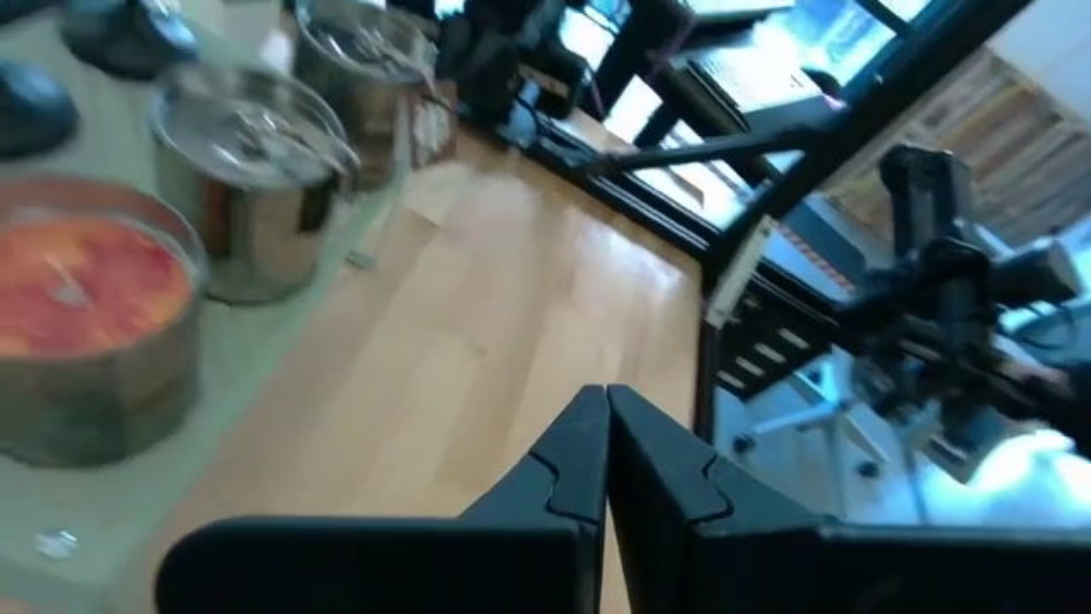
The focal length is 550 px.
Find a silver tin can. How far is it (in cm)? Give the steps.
Pixel: (256, 159)
Edges: (206, 66), (307, 280)
Size in pixels = √((307 - 206)² + (280 - 66)²) = 237 px
Actual size ≈ 11.0 cm
Distance = focal length × actual size / size in pixels = 550 × 11.0 / 237 = 25.5 cm
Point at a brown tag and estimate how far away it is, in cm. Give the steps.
Pixel: (433, 108)
Edges: (432, 93), (437, 163)
Size in pixels = √((437 - 432)² + (163 - 93)²) = 70 px
Actual size ≈ 4.3 cm
Distance = focal length × actual size / size in pixels = 550 × 4.3 / 70 = 33.8 cm
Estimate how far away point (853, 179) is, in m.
3.232
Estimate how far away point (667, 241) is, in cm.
76.2
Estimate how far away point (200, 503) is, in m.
0.345
